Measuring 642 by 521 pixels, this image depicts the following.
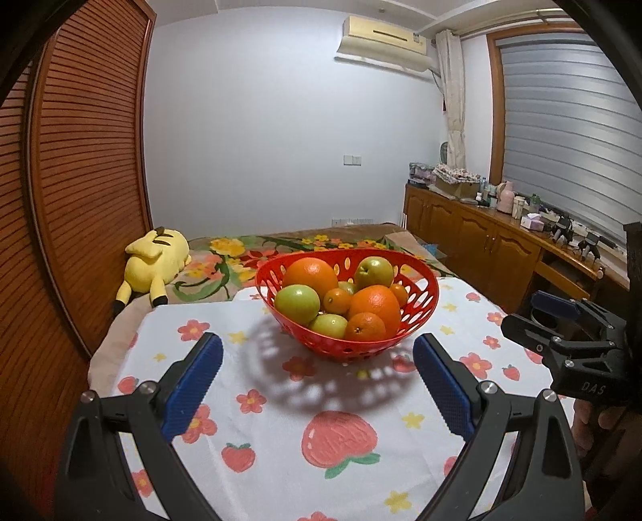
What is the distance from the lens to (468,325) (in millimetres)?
370

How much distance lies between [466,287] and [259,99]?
1979 millimetres

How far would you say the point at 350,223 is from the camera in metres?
2.333

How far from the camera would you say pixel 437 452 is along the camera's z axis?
0.181 meters

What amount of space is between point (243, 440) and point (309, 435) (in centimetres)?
7.0

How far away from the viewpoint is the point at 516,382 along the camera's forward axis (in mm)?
244

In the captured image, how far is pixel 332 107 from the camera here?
179.0 cm

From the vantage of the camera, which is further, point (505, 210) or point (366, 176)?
point (366, 176)

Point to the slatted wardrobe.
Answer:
(84,160)

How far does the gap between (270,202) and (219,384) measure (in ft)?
6.432

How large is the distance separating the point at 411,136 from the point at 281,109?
49.13 inches

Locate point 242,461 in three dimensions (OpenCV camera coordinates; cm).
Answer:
(-7.4, 19.1, 17.6)

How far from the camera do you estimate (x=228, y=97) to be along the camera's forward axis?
1.553m

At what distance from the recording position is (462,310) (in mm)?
410

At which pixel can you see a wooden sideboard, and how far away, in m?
(481, 240), 1.407 m

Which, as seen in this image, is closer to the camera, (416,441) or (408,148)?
(416,441)

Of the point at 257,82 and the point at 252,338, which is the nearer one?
the point at 252,338

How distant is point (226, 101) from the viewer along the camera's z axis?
61.51 inches

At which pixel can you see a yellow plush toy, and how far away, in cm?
(156, 257), 80.4 cm

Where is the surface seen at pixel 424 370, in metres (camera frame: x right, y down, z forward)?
(0.049, 0.048, 0.099)
